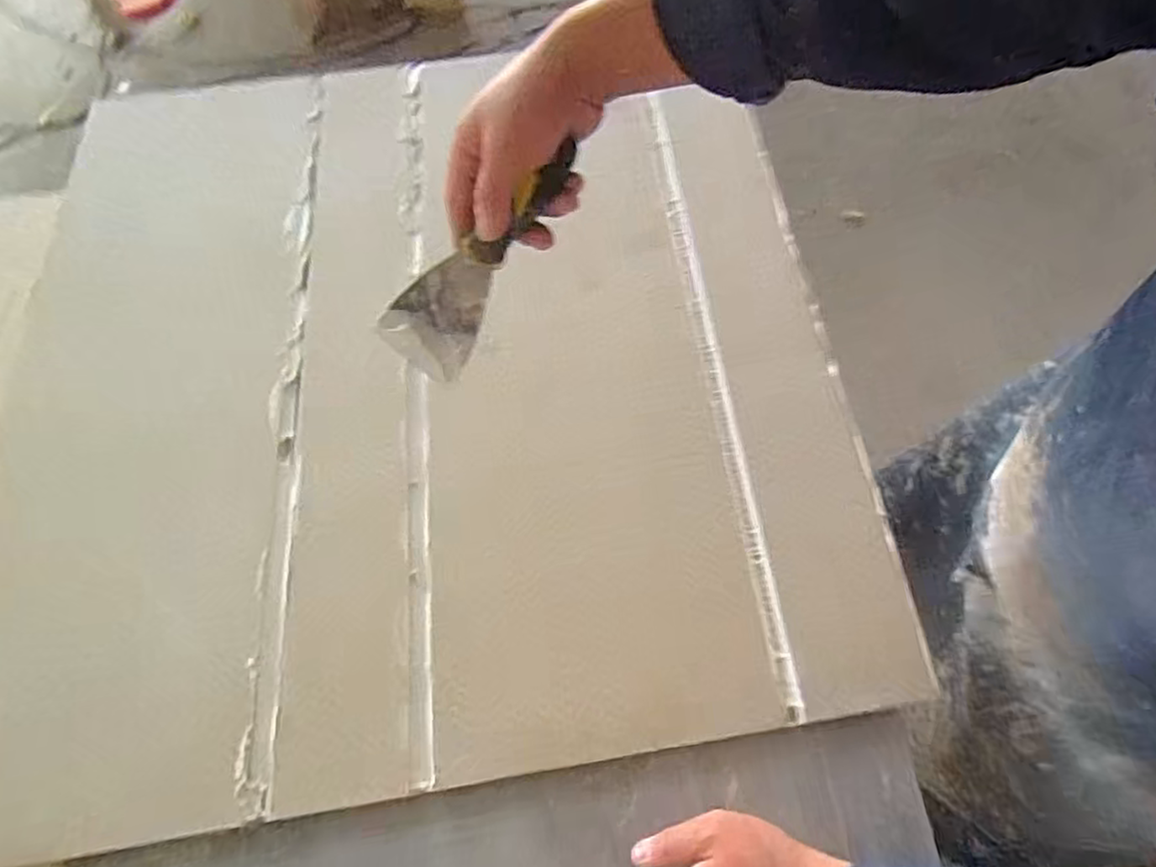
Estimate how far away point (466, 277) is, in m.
0.463
